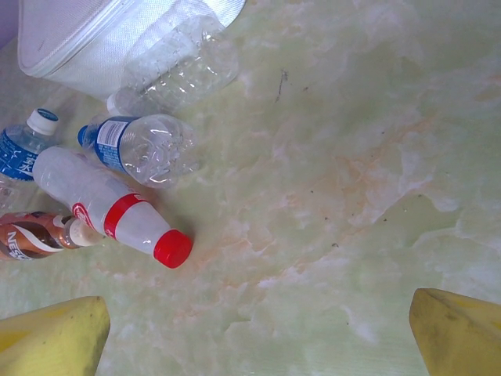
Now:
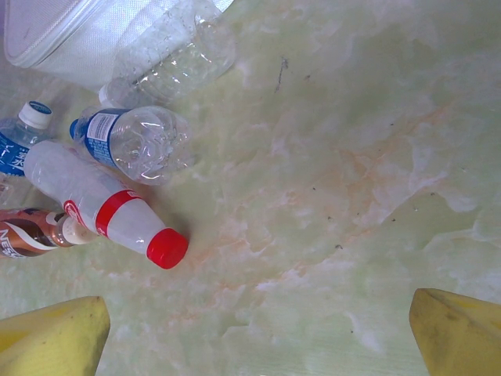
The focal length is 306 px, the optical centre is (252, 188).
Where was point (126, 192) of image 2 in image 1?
[133, 195]
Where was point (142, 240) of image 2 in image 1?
[149, 241]
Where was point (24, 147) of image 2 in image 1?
[31, 153]
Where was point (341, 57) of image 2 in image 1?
[337, 71]
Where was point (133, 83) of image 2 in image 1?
[141, 92]
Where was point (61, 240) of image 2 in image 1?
[68, 242]
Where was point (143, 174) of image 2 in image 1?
[151, 178]
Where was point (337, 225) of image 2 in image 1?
[334, 225]
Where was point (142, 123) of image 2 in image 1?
[152, 130]
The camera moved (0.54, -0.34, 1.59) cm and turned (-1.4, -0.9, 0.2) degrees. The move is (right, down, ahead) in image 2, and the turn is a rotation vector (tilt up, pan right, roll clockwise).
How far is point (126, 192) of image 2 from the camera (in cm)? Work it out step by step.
Match in image 1: (133, 195)
Lens distortion: small
Without the rotation = (133, 195) rotated by (1.4, 0.9, -0.2) degrees = (139, 188)
Parallax in x = 139 - 126 = 13 px
Pixels from centre = 139 - 252 = -113 px
Depth = (focal length · move right - pixels from centre · move ahead) / parallax = (306 · 0.54 - (-113) · 1.59) / 13 = (165.24 - (-179.67)) / 13 = 344.91 / 13 = 26.5 cm
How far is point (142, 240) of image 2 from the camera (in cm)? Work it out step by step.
Match in image 1: (149, 241)
Lens distortion: small
Without the rotation = (149, 241) rotated by (1.4, 0.9, -0.2) degrees = (155, 233)
Parallax in x = 155 - 142 = 13 px
Pixels from centre = 155 - 252 = -97 px
Depth = (focal length · move right - pixels from centre · move ahead) / parallax = (306 · 0.54 - (-97) · 1.59) / 13 = (165.24 - (-154.23)) / 13 = 319.47 / 13 = 24.6 cm
